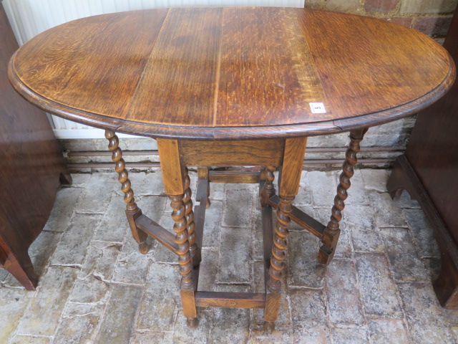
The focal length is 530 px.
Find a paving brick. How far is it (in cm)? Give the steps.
Position in the image: (48, 302)
Opposite edges: (31, 335), (67, 267)
Apparent size = √((67 − 31)² + (335 − 267)²) = 77 px
Real size ≈ 19.5 cm
Distance = focal length × real size / apparent size = 530 × 19.5 / 77 = 134.2 cm
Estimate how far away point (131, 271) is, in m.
1.41
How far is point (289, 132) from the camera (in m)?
0.89
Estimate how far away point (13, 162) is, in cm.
132.8
